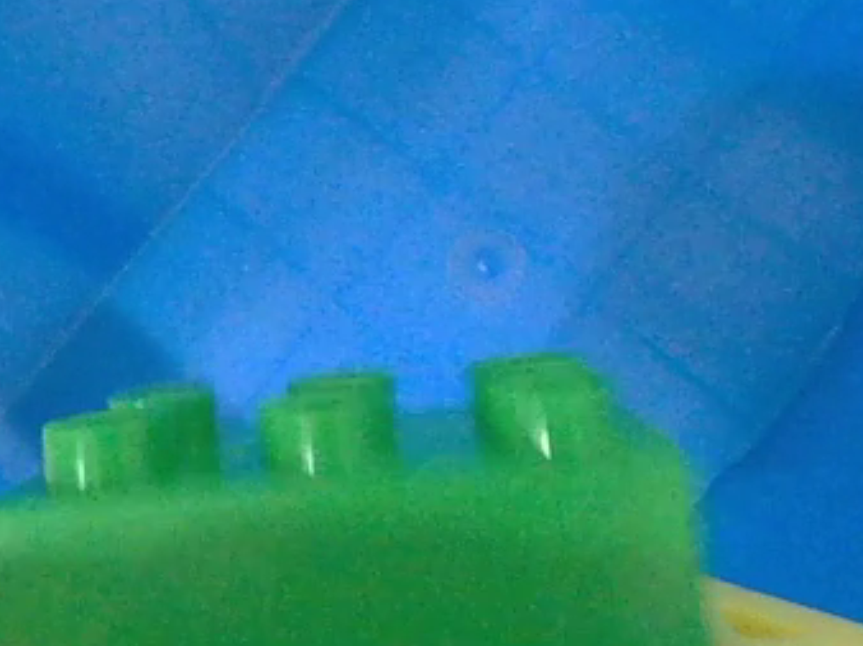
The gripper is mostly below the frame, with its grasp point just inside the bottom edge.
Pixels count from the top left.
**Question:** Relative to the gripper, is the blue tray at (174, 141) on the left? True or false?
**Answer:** True

